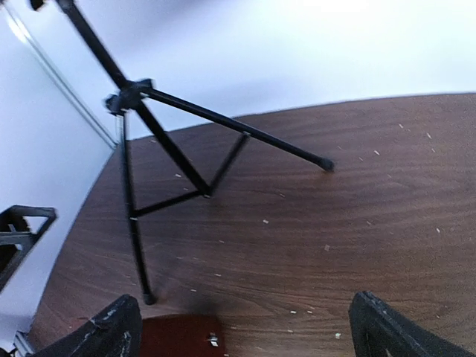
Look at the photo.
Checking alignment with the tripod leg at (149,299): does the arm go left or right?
Going by the photo, left.

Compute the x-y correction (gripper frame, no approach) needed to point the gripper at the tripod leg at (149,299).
Move the gripper 15.2 cm left and 24.1 cm down.

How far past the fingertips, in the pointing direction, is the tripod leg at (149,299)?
19.1 cm.

